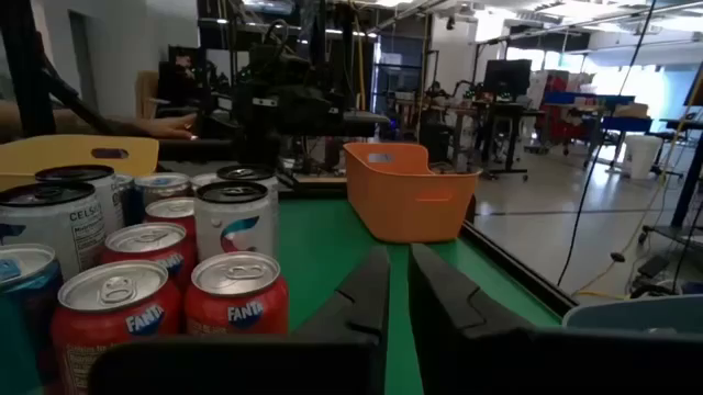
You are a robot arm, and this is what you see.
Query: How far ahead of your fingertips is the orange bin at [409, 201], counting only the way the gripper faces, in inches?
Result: 15.8 inches
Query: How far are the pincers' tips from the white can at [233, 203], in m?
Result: 0.179 metres
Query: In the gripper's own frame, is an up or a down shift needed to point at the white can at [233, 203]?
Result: Down
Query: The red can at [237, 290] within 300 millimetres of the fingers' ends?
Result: Yep
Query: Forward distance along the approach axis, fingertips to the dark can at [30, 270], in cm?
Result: 8.2 centimetres
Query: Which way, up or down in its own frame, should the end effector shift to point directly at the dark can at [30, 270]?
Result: Down
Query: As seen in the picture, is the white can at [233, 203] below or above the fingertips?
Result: Above
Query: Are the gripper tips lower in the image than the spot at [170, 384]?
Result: Nope
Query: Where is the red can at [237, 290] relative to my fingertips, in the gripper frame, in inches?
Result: 3.1 inches to the left, 2.6 inches down, 3.2 inches forward
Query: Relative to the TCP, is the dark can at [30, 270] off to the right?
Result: Nope
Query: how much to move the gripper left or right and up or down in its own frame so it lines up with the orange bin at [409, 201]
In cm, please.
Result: 7.0 centimetres to the right, 13.3 centimetres down
